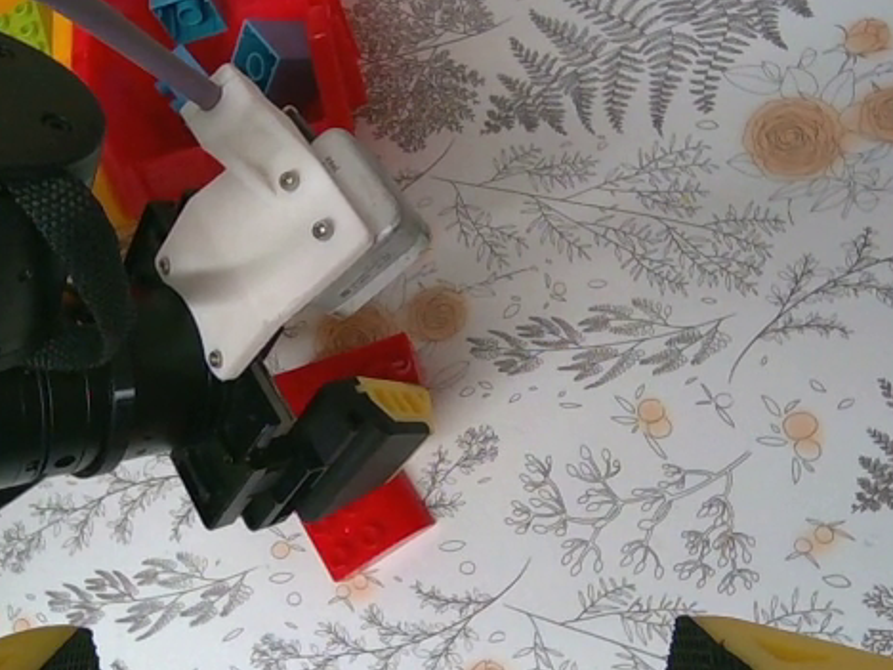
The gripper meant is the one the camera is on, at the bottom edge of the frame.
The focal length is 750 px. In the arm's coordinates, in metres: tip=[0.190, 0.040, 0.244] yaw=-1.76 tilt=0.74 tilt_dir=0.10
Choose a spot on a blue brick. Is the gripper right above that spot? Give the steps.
Blue brick: at (273, 46)
Going straight down, the gripper lands at: (519, 596)
Offset right in the image ≈ -0.096 m
Offset up in the image ≈ 0.257 m
Image right, in the arm's axes = (cos(yaw), sin(yaw)) = (cos(-1.76), sin(-1.76)) = (-0.188, -0.982)
Image up, in the arm's axes = (-sin(yaw), cos(yaw)) = (0.982, -0.188)
Move = offset right · image right + offset up · image up = -0.096 · (-0.188, -0.982) + 0.257 · (0.982, -0.188) = (0.270, 0.046) m
Target = tip + move = (0.190, 0.040) + (0.270, 0.046) = (0.460, 0.086) m
Distance to move = √(0.270² + 0.046²) = 0.274 m
Lined up (within 0.02 m)? 0.274 ≥ 0.02, so no
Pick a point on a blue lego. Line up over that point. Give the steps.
Blue lego: at (187, 4)
Going straight down, the gripper lands at: (519, 596)
Offset right in the image ≈ -0.151 m
Offset up in the image ≈ 0.304 m
Image right, in the arm's axes = (cos(yaw), sin(yaw)) = (cos(-1.76), sin(-1.76)) = (-0.188, -0.982)
Image up, in the arm's axes = (-sin(yaw), cos(yaw)) = (0.982, -0.188)
Move = offset right · image right + offset up · image up = -0.151 · (-0.188, -0.982) + 0.304 · (0.982, -0.188) = (0.327, 0.091) m
Target = tip + move = (0.190, 0.040) + (0.327, 0.091) = (0.517, 0.131) m
Distance to move = √(0.327² + 0.091²) = 0.339 m
Lined up to begin with (within 0.02 m)? 0.339 ≥ 0.02, so no
